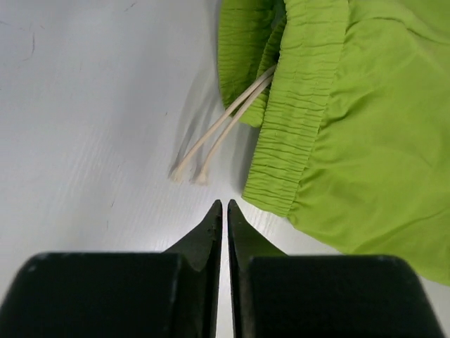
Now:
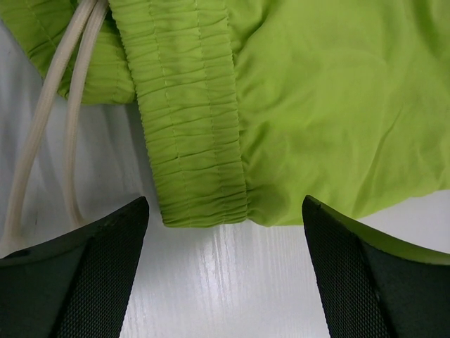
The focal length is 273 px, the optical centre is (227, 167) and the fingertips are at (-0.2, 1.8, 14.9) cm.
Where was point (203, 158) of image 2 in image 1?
[278, 172]
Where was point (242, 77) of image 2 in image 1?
[319, 140]
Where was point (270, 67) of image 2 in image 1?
[337, 142]
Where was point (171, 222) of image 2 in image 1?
[246, 197]
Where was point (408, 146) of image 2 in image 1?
[437, 237]
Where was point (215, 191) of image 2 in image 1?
[276, 192]
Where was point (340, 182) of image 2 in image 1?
[353, 226]
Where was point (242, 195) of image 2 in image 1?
[289, 202]
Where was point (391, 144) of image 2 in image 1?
[420, 227]
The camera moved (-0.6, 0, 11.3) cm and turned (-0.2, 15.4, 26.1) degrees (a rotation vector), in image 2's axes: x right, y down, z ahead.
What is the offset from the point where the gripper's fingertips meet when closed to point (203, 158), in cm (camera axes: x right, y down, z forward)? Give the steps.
Match in image 1: (278, 172)
Lens distortion: small
Corrected for the turn = (278, 172) rotated by (0.2, -15.4, -26.1) degrees = (203, 165)
Disparity in y = 165 - 158 = 7 px, too small to triangulate
Depth by eye ≈ 13.0 cm
Right of the camera = (x - centre x) * depth / focal length = (203 - 227) * 13.0 / 273 = -1.1 cm
Down from the camera = (y - centre y) * depth / focal length = (158 - 167) * 13.0 / 273 = -0.4 cm
Offset = (right, down, depth) - fingertips = (-1.1, -0.4, 13.0) - (-0.2, 1.8, 14.9) = (-0.9, -2.2, -1.9) cm
Would closing now pinch that exact spot? no
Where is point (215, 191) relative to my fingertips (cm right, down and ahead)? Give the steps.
Match in image 1: (276, 192)
Lens distortion: small
Corrected for the turn = (276, 192) rotated by (0.2, -15.4, -26.1) degrees = (210, 183)
Disparity in y = 183 - 191 = -8 px, too small to triangulate
Depth by eye ≈ 13.6 cm
Right of the camera = (x - centre x) * depth / focal length = (215 - 227) * 13.6 / 273 = -0.6 cm
Down from the camera = (y - centre y) * depth / focal length = (191 - 167) * 13.6 / 273 = 1.2 cm
Offset = (right, down, depth) - fingertips = (-0.6, 1.2, 13.6) - (-0.2, 1.8, 14.9) = (-0.4, -0.6, -1.3) cm
Would closing now pinch that exact spot? maybe
